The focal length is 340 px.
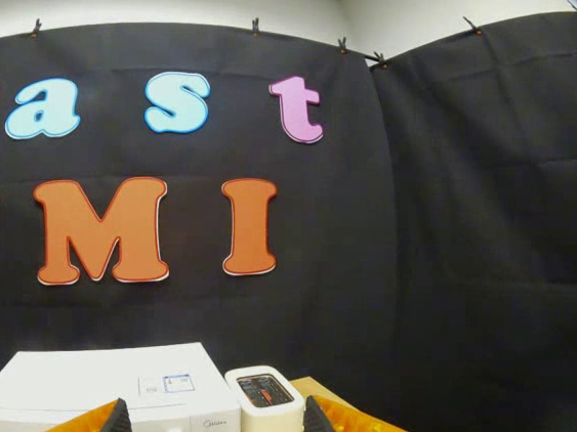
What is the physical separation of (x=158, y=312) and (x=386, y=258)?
74.1 cm

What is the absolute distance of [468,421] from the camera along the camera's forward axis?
2.486ft

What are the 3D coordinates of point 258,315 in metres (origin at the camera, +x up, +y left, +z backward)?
(-0.312, 0.076, -0.880)

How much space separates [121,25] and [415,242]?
1237 millimetres

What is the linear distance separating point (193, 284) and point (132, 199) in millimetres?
293

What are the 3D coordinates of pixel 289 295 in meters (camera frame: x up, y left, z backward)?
(-0.255, -0.007, -0.927)

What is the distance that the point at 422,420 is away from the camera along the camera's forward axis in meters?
0.89

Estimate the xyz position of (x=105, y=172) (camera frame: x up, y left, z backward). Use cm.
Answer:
(14.1, 44.6, -74.5)

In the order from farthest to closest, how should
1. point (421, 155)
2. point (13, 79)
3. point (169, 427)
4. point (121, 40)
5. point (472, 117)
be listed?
point (421, 155)
point (472, 117)
point (121, 40)
point (13, 79)
point (169, 427)

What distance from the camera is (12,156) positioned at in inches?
25.29

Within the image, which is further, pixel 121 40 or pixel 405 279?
pixel 405 279

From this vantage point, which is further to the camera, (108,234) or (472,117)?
(472,117)

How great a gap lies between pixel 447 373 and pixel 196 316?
0.81 metres

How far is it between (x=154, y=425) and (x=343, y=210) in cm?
85.8

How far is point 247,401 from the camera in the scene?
1.588 ft

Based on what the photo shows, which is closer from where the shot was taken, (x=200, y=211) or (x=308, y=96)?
(x=200, y=211)

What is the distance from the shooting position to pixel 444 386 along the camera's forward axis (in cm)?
87.5

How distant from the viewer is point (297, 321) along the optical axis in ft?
3.05

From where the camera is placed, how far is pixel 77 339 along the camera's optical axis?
0.66 m

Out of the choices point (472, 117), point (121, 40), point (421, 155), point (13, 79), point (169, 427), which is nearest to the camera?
point (169, 427)

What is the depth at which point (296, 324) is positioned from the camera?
0.93 meters

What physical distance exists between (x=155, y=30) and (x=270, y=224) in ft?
2.62

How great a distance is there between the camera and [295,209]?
0.96m
